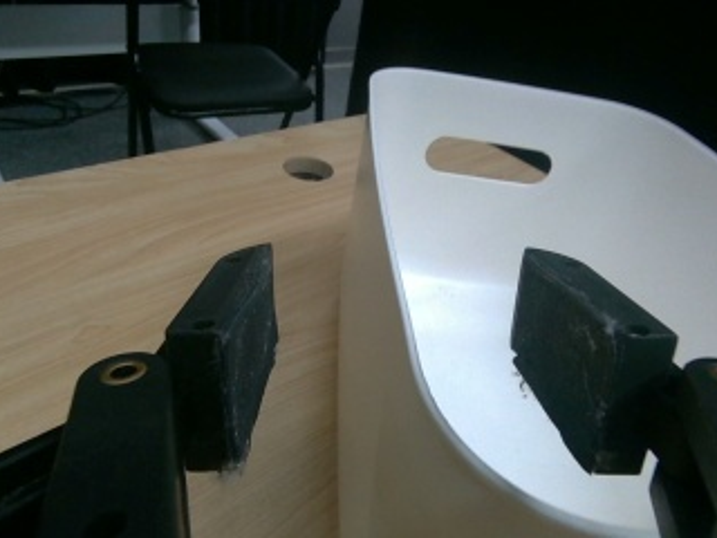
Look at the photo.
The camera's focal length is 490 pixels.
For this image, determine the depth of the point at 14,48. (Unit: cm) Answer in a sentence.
Along the camera's viewing axis, the point at 14,48 is 144.1 cm out.
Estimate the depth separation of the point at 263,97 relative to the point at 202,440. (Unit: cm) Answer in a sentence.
Compared with the point at 202,440, the point at 263,97 is farther from the lens by 98.2 cm.
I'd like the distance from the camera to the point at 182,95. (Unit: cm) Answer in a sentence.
The point at 182,95 lies at roughly 98.0 cm from the camera.
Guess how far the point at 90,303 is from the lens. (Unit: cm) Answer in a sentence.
The camera is separated from the point at 90,303 by 30.0 cm.
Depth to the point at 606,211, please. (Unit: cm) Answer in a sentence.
Seen from the camera, the point at 606,211 lies at a depth of 31.2 cm.
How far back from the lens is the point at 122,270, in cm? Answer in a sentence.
From the lens, the point at 122,270 is about 32.6 cm away.
